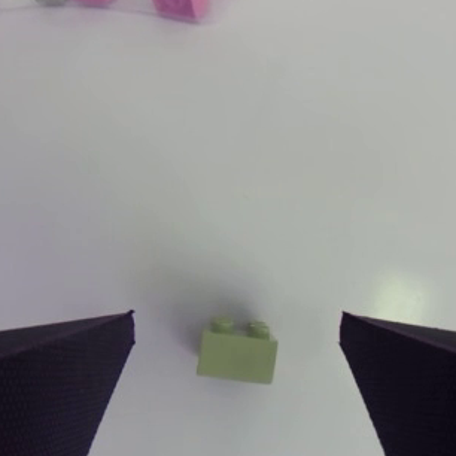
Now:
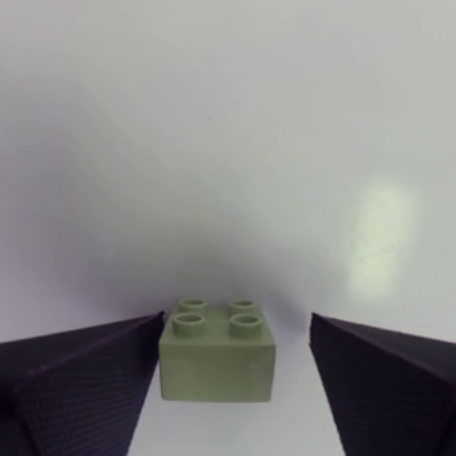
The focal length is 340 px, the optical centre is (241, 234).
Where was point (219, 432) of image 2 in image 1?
[230, 430]
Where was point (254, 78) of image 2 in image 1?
[281, 173]
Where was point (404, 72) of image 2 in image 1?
[387, 171]
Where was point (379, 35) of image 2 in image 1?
[371, 144]
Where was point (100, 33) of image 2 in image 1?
[179, 127]
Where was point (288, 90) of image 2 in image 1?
[303, 183]
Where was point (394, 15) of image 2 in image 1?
[384, 128]
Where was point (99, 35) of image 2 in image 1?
[177, 127]
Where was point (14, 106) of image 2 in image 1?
[109, 166]
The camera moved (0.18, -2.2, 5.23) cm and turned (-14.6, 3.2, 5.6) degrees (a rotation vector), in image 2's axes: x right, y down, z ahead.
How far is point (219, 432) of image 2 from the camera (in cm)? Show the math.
In image 1: (230, 430)
Lens distortion: too large to triangulate
Depth by eye ≈ 12.2 cm
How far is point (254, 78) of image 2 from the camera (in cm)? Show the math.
In image 1: (281, 173)
Lens distortion: too large to triangulate
Depth by eye ≈ 11.0 cm
